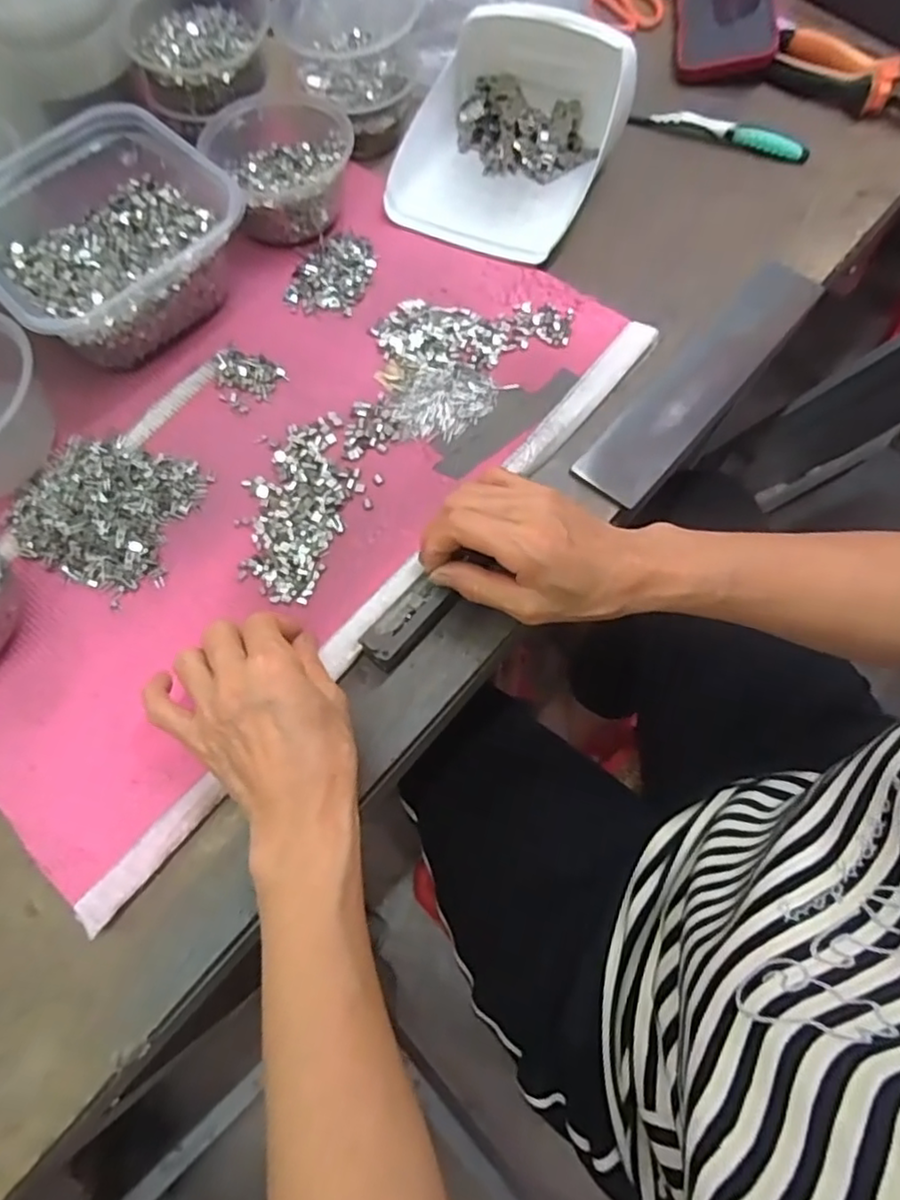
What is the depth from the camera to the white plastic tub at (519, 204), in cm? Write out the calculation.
Opposite edges: (582, 14), (458, 247)
True size across the line of sight ≈ 20.5 cm
Size in pixels = √((582 - 458)² + (247 - 14)²) = 264 px
Focal length ≈ 640 px
Depth = focal length · true size / size in pixels = 640 · 20.5 / 264 = 49.7 cm
